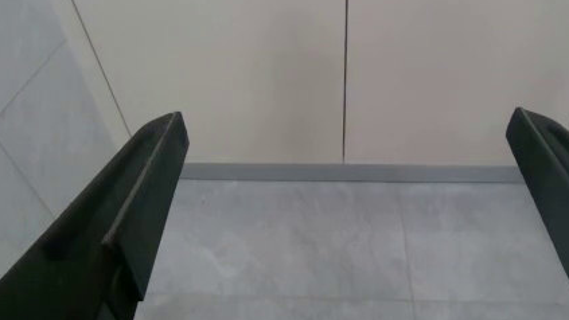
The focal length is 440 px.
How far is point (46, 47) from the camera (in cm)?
65.0
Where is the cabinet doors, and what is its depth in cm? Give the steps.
Position in the image: (225, 18)
Edge pixels: (88, 29), (343, 29)
Apparent size = 343 − 88 = 255 px
True size ≈ 40.0 cm
Depth = focal length × true size / apparent size = 440 × 40.0 / 255 = 69.0 cm
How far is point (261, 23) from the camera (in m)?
0.666
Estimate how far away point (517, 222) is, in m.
0.922
